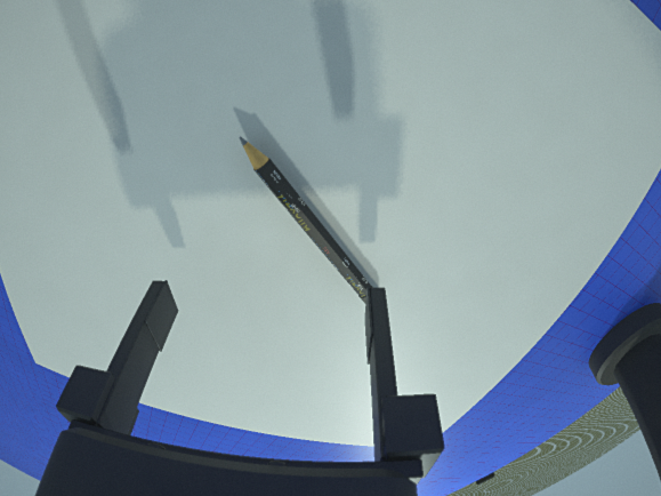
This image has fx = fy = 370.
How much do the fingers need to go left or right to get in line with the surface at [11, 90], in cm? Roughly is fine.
For the fingers to line up with the surface at [11, 90], the hand should shift 13 cm to the left.
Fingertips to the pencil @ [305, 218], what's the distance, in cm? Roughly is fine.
The distance from the fingertips to the pencil @ [305, 218] is 4 cm.
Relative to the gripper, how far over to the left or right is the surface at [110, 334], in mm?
The sideways correction needed to align the end effector with the surface at [110, 334] is 126 mm to the left.
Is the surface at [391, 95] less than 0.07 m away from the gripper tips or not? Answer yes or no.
No.
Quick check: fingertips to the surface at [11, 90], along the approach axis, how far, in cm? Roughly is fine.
Only counting the approach direction, the surface at [11, 90] is forward of the fingertip plane by 3 cm.
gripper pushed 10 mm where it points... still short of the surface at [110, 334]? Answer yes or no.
Yes.
